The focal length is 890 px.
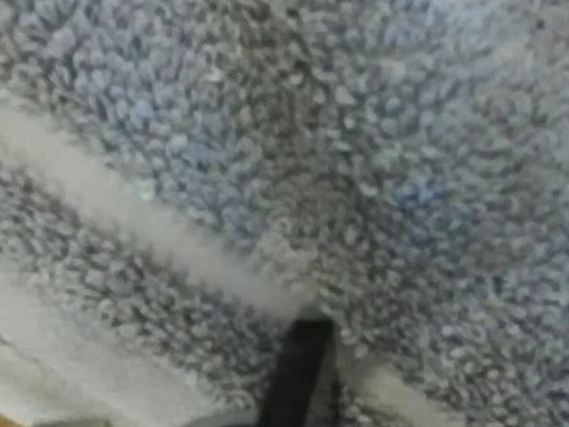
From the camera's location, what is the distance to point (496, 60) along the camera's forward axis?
0.476 feet

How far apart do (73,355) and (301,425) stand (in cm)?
5.9

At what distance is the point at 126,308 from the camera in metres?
0.16

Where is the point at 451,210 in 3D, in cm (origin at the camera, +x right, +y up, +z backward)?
(2.9, 0.1, -15.2)

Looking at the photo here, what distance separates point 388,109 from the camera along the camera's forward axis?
0.15 metres

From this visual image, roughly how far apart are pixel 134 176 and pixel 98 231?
0.01 meters

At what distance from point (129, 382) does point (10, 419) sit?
25mm

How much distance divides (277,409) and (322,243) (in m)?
0.04

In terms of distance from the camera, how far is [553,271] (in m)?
0.15

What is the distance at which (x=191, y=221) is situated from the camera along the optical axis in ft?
0.52

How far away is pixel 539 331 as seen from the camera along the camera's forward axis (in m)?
0.16

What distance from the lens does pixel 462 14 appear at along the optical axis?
144mm

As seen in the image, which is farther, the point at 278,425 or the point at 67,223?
the point at 67,223

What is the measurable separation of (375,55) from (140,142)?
0.04 meters

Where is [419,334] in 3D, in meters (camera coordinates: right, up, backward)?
(0.024, -0.022, -0.159)

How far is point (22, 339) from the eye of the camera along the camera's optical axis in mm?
168

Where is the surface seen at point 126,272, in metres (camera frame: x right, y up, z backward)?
(-0.027, -0.010, -0.162)

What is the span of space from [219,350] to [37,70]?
0.184 ft

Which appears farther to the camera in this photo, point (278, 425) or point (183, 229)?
point (183, 229)

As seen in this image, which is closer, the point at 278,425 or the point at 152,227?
the point at 278,425

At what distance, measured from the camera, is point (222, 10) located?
0.493 ft
